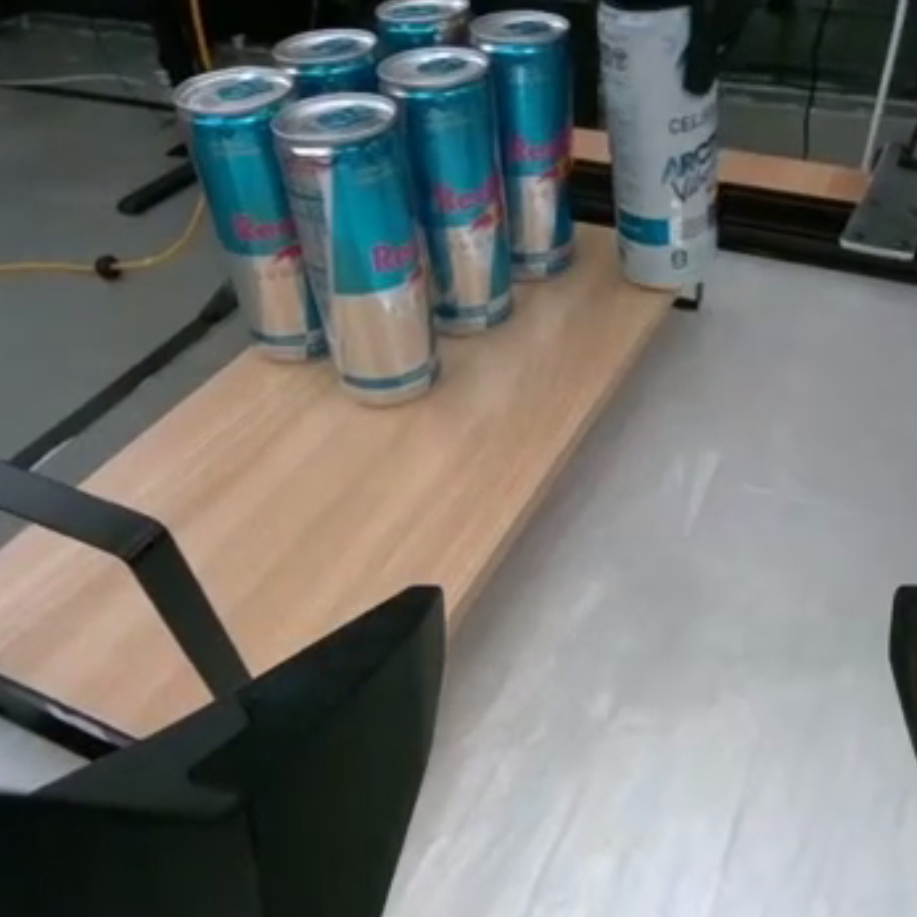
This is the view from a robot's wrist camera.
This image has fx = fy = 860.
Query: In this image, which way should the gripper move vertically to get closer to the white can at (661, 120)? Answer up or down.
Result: Up.
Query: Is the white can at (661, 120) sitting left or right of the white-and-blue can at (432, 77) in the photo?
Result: Right.
